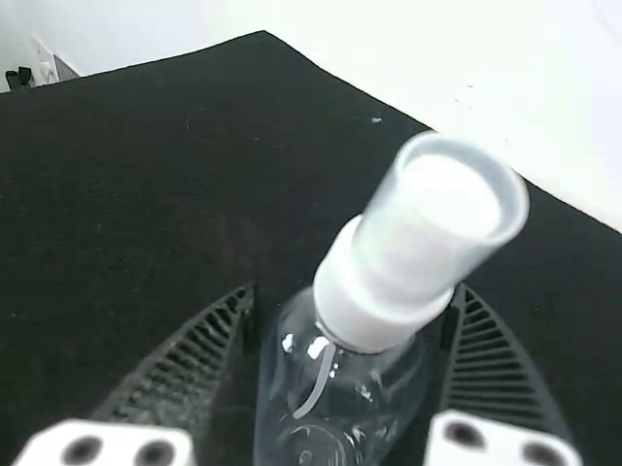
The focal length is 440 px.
- How far would I have to move to get from the spot at pixel x=87, y=341 to the white wall @ x=466, y=48 in a straight line (cm)? Just the number.
= 31.9
- camera to the spot at pixel x=101, y=311 distance pls
Give it in cm. Just the number.
= 20.2
- Depth of the white wall @ x=466, y=48 from the viewer (cm)? Just the number.
= 33.5
- For this image, determine the depth of the spot at pixel x=80, y=114. Give it in cm. Just the number.
= 31.5
- Which is further into the scene, the spot at pixel x=155, y=287 or the spot at pixel x=556, y=202?
= spot at pixel x=556, y=202
